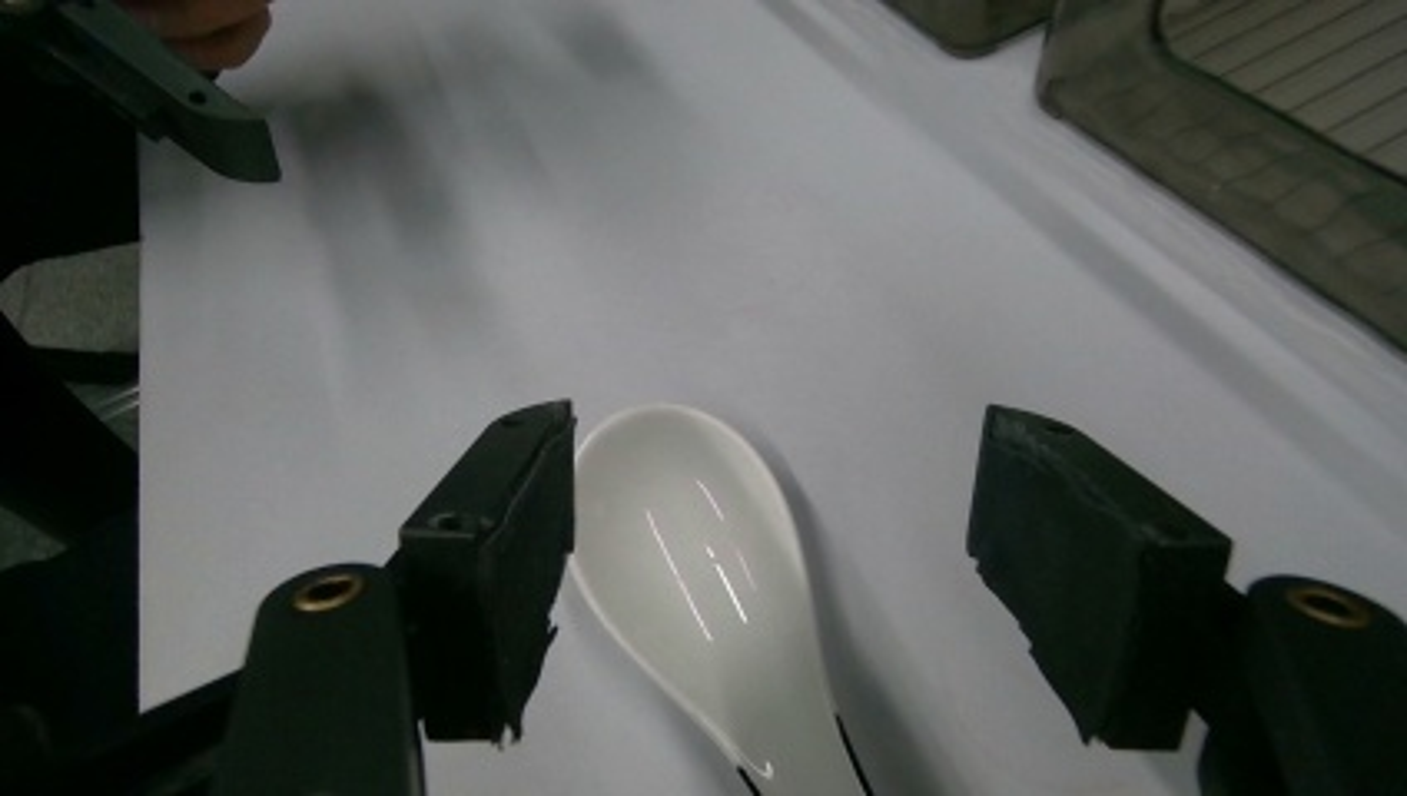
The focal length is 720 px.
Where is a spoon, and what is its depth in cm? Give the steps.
Position in the image: (685, 562)
Edges: (615, 638), (807, 584)
Size in pixels = √((807 - 615)² + (638 - 584)²) = 199 px
Physical size ≈ 3.9 cm
Depth = focal length × physical size / size in pixels = 720 × 3.9 / 199 = 14.1 cm
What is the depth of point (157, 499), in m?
0.187
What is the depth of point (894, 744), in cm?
12.4
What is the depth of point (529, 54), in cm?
27.1
